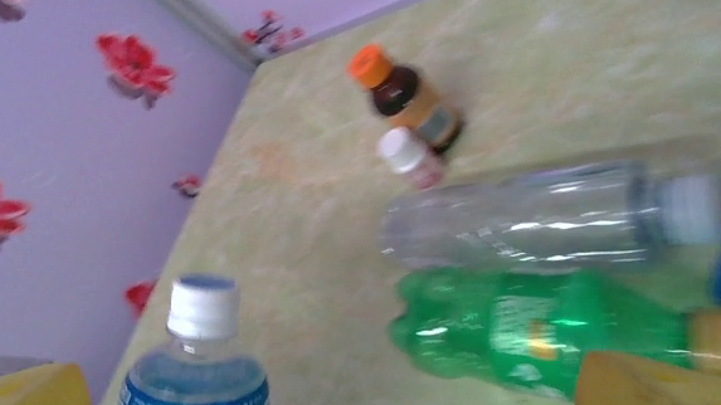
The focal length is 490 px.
(1) Horizontally speaking, is the small brown orange-capped bottle at (404, 96) right of the tool tip? Reply YES or NO.
Solution: YES
(2) How far forward along the approach axis does the small brown orange-capped bottle at (404, 96) sit relative to the gripper's fingertips?
Solution: Approx. 10.9 in
